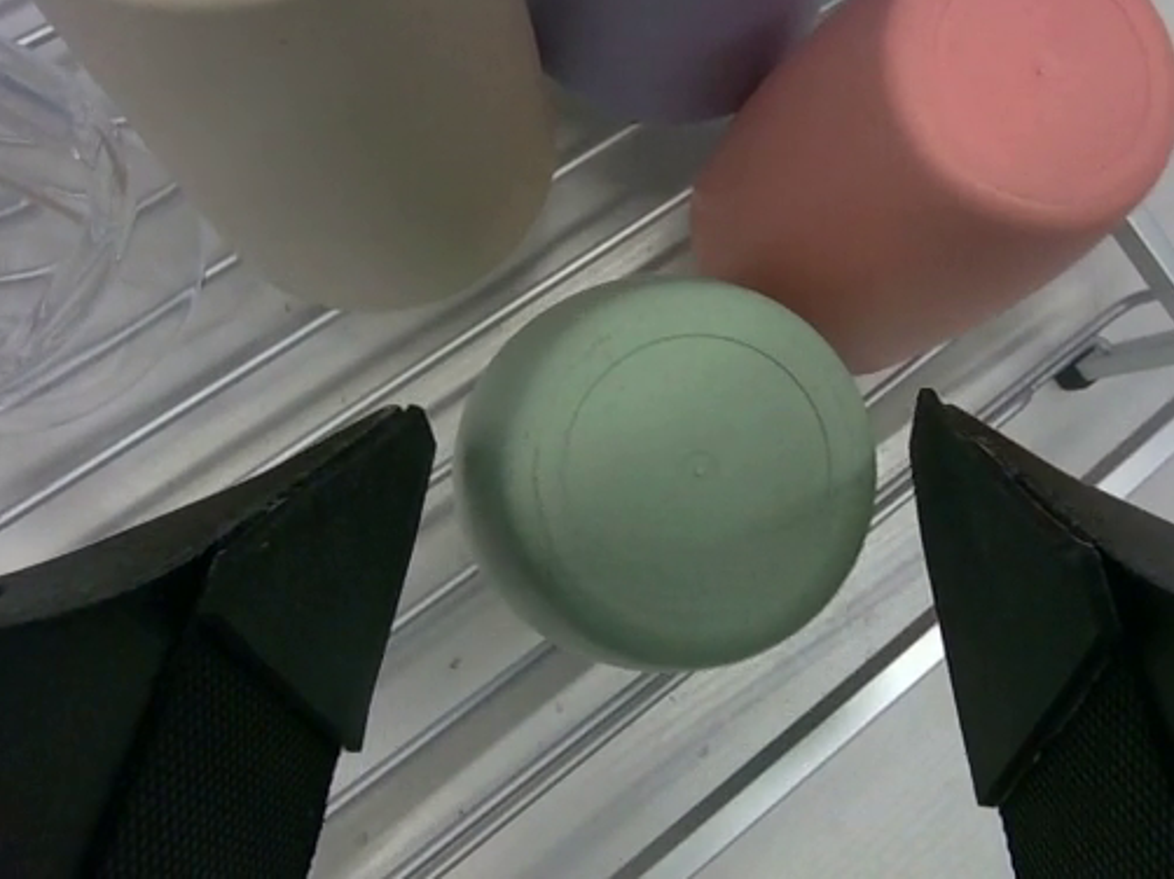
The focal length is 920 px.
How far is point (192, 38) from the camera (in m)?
0.106
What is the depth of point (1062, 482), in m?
0.107
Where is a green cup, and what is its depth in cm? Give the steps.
Position in the image: (667, 466)
Opposite edges: (454, 473), (875, 473)
Apparent size = 875 - 454 = 421 px
Physical size ≈ 6.0 cm
Distance = focal length · physical size / apparent size = 920 · 6.0 / 421 = 13.1 cm
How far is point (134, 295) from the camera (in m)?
0.254
